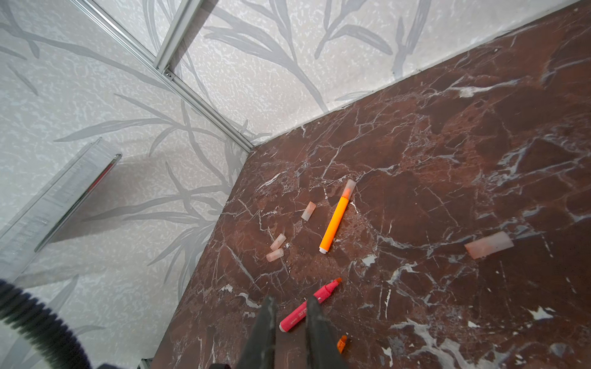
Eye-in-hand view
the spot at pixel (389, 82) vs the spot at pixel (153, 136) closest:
spot at pixel (389, 82)
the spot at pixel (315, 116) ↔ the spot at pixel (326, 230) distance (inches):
14.8
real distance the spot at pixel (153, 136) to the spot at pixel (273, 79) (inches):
16.5
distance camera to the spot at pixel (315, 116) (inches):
24.6
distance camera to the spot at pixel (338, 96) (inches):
22.8
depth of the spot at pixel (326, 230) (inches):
14.3
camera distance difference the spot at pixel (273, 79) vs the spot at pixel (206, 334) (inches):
5.6
